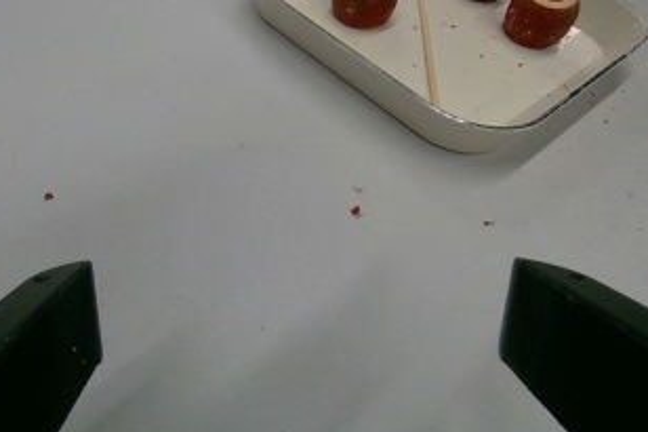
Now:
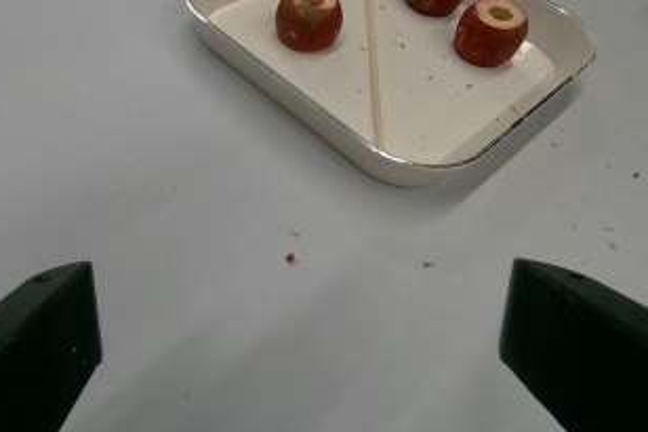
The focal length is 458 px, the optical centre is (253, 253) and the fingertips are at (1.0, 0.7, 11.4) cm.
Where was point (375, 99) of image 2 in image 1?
[429, 72]
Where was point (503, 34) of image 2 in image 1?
[555, 14]
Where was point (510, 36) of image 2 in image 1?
[561, 17]
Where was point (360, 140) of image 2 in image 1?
[422, 101]
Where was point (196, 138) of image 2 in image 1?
[259, 101]
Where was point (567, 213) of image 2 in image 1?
[622, 183]
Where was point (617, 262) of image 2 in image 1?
out of view
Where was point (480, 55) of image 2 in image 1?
[531, 36]
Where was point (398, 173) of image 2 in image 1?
[458, 137]
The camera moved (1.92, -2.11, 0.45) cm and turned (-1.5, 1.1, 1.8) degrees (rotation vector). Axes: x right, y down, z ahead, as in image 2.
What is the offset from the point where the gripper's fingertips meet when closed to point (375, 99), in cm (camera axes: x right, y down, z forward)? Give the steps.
Match in image 1: (429, 72)
Lens distortion: small
Corrected for the turn = (429, 72) rotated by (1.5, -1.1, -1.8) degrees = (415, 54)
Shift in y = 54 - 99 = -45 px
Pixels from centre = 54 - 253 = -199 px
Depth = (focal length * move down - pixels from centre * move ahead) / shift = (458 * (-2.11) - (-199) * 0.45) / (-45) = (-966.38 - (-89.55)) / (-45) = -876.83 / (-45) = 19.5 cm
Right of the camera = (x - centre x) * depth / focal length = (375 - 253) * 19.5 / 458 = 5.2 cm
Down from the camera = (y - centre y) * depth / focal length = (99 - 253) * 19.5 / 458 = -6.6 cm
Offset = (right, down, depth) - fingertips = (5.2, -6.6, 19.5) - (1.0, 0.7, 11.4) = (4.2, -7.3, 8.1) cm
Between the fingers? no
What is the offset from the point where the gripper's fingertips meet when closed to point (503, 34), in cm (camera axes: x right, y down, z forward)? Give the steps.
Match in image 1: (555, 14)
Lens distortion: small
Corrected for the turn = (555, 14) rotated by (1.5, -1.1, -1.8) degrees = (539, -8)
Shift in y = -8 - 34 = -42 px
Pixels from centre = -8 - 253 = -261 px
Depth = (focal length * move down - pixels from centre * move ahead) / shift = (458 * (-2.11) - (-261) * 0.45) / (-42) = (-966.38 - (-117.45)) / (-42) = -848.93 / (-42) = 20.2 cm
Right of the camera: about 11.2 cm
Down from the camera: about -9.7 cm
Offset = (right, down, depth) - fingertips = (11.2, -9.7, 20.2) - (1.0, 0.7, 11.4) = (10.2, -10.4, 8.8) cm
Between the fingers? no
